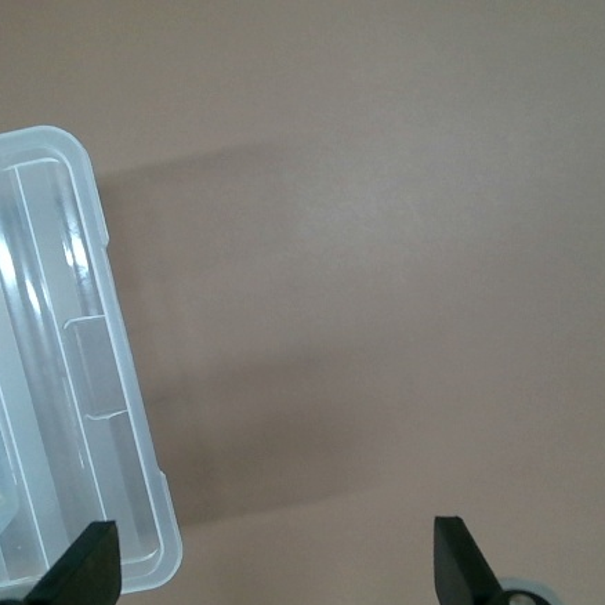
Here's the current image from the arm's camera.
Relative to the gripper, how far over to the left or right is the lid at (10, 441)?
left by 25.1 cm
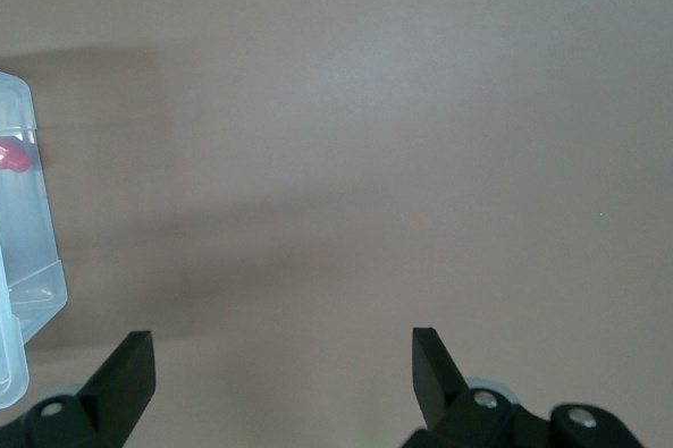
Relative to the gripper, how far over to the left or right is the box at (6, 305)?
left by 31.6 cm
